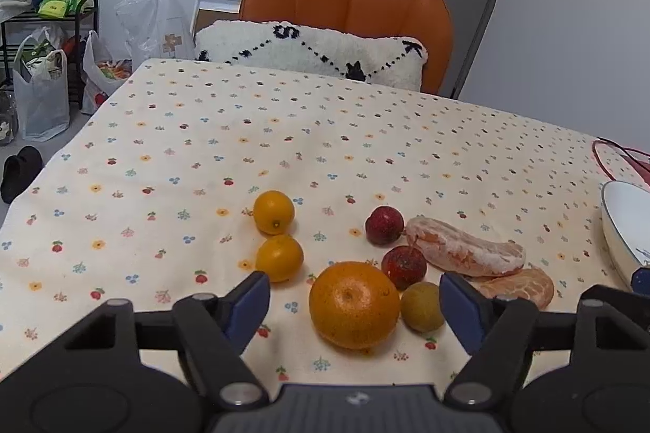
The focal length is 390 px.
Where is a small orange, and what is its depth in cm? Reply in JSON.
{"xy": [272, 207], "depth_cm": 22.2}
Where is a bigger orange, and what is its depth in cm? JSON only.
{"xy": [354, 303], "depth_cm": 16.9}
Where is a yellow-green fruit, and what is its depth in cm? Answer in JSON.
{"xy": [418, 303], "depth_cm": 19.4}
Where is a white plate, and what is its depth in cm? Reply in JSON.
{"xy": [644, 232], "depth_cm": 34.7}
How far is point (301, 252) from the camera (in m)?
0.21
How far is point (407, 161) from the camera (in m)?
0.35
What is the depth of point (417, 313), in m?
0.19
